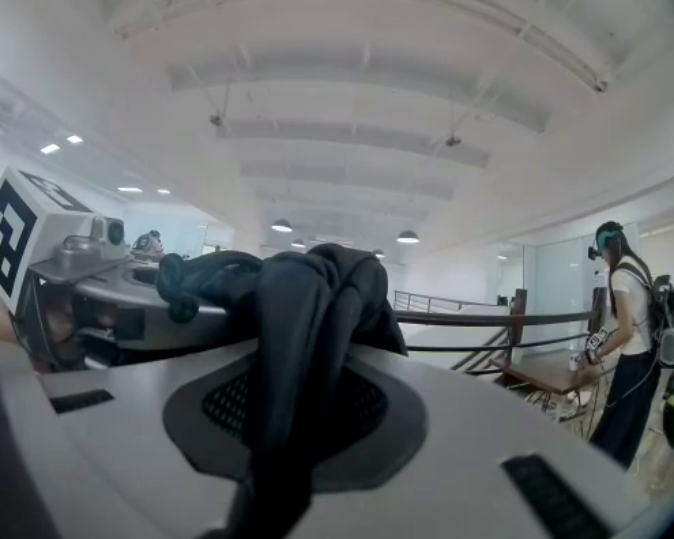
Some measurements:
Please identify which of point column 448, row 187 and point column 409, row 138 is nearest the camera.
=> point column 409, row 138
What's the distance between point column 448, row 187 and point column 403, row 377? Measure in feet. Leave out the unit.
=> 18.2
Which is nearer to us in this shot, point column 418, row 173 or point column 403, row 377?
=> point column 403, row 377
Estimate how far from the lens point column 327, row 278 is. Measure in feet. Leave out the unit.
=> 0.3
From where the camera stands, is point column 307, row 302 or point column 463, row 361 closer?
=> point column 307, row 302
